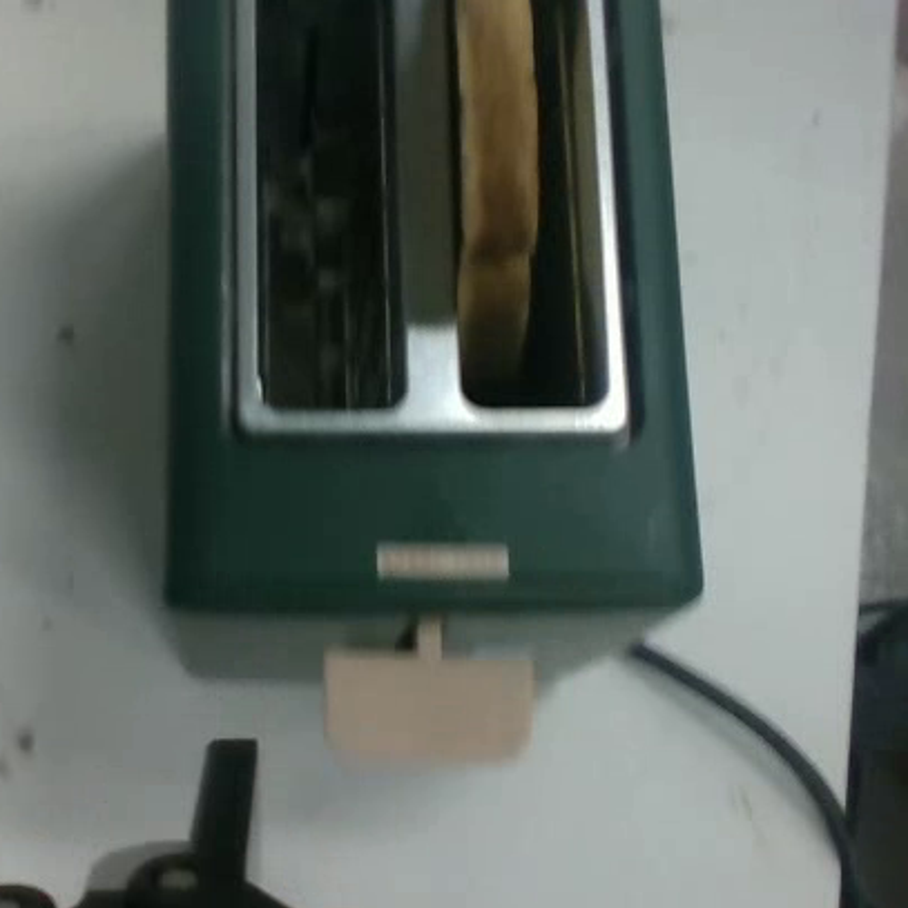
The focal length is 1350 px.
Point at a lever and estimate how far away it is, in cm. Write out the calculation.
Pixel: (429, 703)
Opposite edges: (326, 692), (536, 692)
Size in the image = 536 - 326 = 210 px
Real size ≈ 5.0 cm
Distance = focal length * real size / size in the image = 1350 * 5.0 / 210 = 32.1 cm
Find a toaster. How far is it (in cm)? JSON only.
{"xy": [282, 525], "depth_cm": 31.2}
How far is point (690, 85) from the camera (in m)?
0.523
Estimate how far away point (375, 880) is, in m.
0.452
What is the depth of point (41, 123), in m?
0.509
